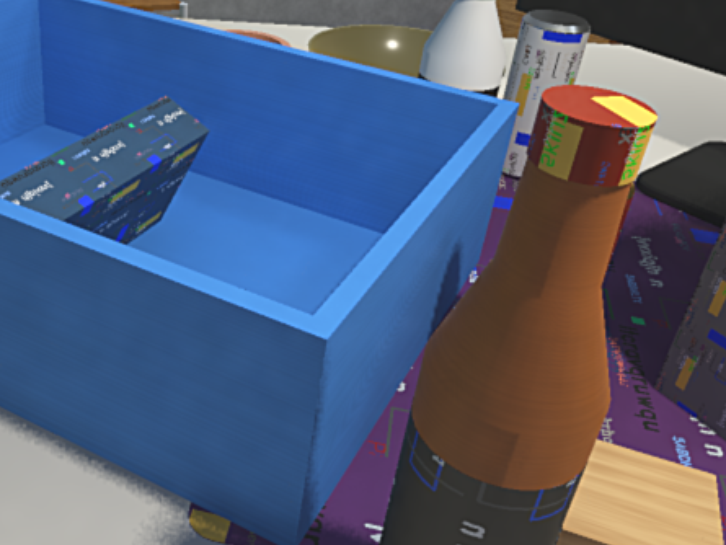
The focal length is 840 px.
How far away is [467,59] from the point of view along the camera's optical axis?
0.590 m

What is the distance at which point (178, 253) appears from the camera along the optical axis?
1.856ft

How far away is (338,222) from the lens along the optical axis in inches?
24.98

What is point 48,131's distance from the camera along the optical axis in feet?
2.291

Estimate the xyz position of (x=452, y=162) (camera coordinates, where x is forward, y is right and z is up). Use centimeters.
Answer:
(46.7, 4.8, 6.0)

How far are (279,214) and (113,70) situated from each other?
182mm

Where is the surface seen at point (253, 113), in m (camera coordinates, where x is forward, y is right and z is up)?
(0.624, -0.082, 0.119)

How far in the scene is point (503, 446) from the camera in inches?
10.45

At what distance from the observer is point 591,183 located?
0.234 metres

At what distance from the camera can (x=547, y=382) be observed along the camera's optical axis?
10.17 inches

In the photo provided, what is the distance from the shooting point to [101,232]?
0.498 m
